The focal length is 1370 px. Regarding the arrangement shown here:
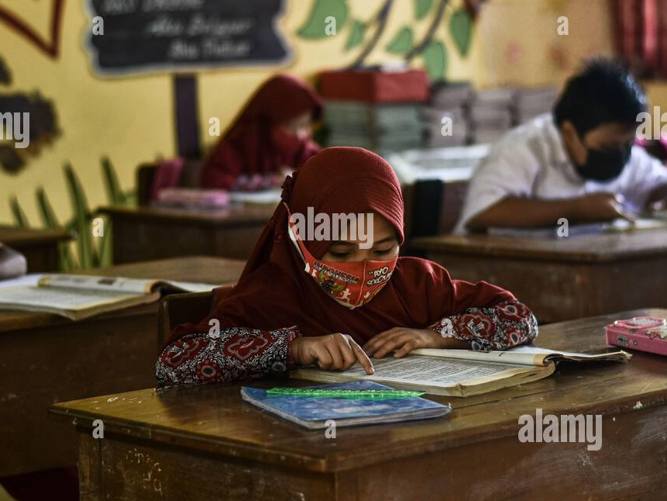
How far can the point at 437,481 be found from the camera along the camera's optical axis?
1.77 meters

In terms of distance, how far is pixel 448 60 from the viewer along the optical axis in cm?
775

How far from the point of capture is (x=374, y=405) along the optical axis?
185cm

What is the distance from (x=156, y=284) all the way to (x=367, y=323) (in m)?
0.83

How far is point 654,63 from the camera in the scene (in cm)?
785

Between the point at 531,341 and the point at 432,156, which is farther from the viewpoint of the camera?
the point at 432,156

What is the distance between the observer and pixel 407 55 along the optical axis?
25.0 ft

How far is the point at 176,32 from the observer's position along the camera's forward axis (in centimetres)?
673

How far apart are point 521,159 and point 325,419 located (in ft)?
8.22

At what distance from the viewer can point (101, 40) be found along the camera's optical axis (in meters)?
6.53

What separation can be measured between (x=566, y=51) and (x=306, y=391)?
6444 millimetres

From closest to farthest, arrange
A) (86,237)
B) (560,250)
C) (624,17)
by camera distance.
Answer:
(560,250)
(86,237)
(624,17)

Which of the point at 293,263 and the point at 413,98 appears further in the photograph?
the point at 413,98

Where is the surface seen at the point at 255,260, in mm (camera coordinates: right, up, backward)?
(-133, -16, -2328)

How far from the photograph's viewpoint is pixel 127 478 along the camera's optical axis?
194 centimetres

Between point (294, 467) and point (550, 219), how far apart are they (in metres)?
2.40

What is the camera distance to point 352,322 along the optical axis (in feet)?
7.62

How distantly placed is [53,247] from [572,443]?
2.82 metres

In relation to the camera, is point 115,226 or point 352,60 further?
point 352,60

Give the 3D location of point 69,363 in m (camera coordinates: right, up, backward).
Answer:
(-0.57, -0.24, -2.95)

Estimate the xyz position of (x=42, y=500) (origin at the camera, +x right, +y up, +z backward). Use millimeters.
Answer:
(-695, -596, -3265)

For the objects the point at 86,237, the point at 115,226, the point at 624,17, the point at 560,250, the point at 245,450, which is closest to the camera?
the point at 245,450

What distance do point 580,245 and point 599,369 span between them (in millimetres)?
1480
